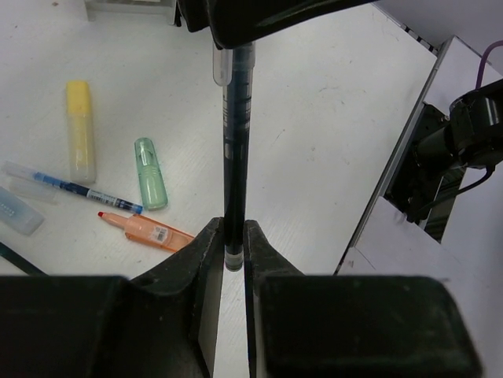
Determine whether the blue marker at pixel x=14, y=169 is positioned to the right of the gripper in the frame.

no

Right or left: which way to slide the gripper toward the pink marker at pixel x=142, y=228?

left

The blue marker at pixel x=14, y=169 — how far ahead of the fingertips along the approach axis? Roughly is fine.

approx. 0.14 m

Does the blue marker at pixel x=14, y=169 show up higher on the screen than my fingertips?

yes

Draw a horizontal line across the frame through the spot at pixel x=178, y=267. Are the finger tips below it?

no

